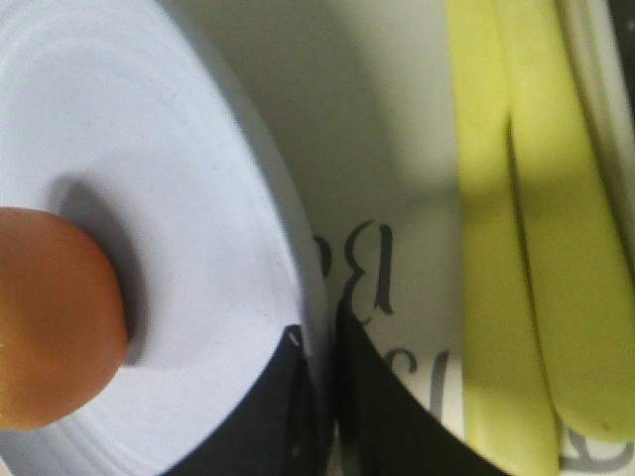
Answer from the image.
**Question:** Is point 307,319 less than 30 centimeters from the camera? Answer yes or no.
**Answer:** Yes

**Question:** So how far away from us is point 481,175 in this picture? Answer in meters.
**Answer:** 0.120 meters

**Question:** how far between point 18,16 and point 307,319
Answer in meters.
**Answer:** 0.146 meters

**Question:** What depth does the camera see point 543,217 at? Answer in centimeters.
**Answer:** 11.3 centimeters

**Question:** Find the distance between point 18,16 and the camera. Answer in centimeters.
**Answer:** 16.6 centimeters

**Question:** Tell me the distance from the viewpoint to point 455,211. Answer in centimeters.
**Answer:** 13.1 centimeters

